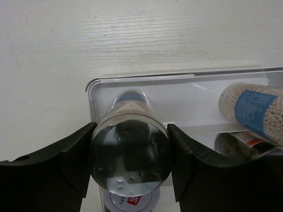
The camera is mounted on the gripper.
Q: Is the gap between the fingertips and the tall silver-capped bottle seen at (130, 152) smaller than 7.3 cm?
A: yes
